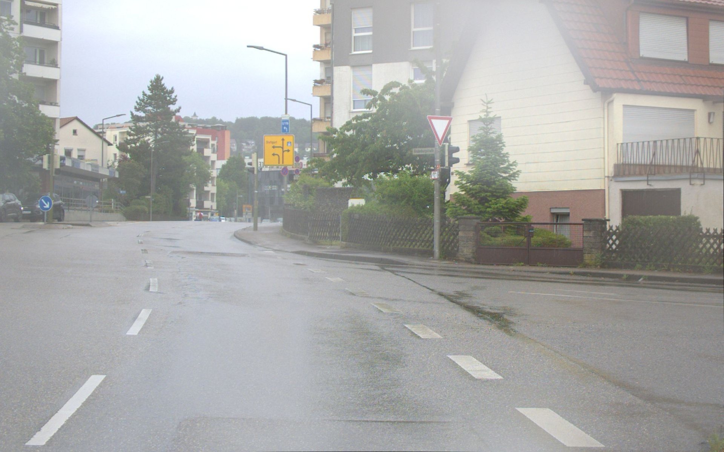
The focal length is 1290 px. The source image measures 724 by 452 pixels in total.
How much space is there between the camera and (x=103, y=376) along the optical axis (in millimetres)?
10869

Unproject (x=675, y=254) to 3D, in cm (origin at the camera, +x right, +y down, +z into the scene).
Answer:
(679, 69, 2774)

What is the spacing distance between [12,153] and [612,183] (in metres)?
49.0

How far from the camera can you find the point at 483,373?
37.8 feet

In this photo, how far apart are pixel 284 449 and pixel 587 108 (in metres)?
26.7

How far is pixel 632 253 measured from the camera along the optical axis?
93.5 feet

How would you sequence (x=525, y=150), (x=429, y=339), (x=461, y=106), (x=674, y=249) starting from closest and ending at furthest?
(x=429, y=339)
(x=674, y=249)
(x=525, y=150)
(x=461, y=106)

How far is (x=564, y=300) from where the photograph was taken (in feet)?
64.5

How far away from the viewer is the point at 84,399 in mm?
9574

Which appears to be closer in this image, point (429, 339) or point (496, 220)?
point (429, 339)

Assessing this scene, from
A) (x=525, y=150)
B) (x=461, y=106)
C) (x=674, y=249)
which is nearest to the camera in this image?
(x=674, y=249)

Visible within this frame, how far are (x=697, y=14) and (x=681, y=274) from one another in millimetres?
10436

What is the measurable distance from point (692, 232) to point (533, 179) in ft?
28.4

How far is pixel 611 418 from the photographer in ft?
30.2

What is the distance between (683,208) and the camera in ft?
101

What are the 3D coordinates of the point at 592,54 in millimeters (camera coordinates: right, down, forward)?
(5924, -4228, 32858)

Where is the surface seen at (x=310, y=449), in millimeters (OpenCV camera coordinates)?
(-302, 1398, 7954)

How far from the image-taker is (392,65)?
63797mm

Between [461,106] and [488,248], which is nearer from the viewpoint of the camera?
[488,248]

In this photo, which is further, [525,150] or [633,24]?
[525,150]

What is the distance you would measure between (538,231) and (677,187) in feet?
12.0

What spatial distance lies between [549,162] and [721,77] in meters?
5.07

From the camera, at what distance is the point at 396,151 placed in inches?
1669
